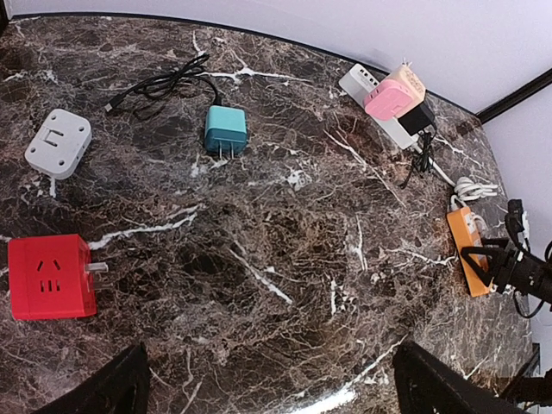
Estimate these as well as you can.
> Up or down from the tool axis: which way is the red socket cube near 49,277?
down
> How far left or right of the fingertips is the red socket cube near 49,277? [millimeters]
left 155mm
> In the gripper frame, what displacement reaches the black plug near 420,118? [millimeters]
right 227mm / up 50mm / forward 359mm
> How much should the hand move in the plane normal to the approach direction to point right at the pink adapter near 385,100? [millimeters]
right 160mm / up 73mm
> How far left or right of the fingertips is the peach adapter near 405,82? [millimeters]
right 191mm
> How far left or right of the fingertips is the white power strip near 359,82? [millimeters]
right 137mm
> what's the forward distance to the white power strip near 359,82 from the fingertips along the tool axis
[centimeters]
about 40.2cm
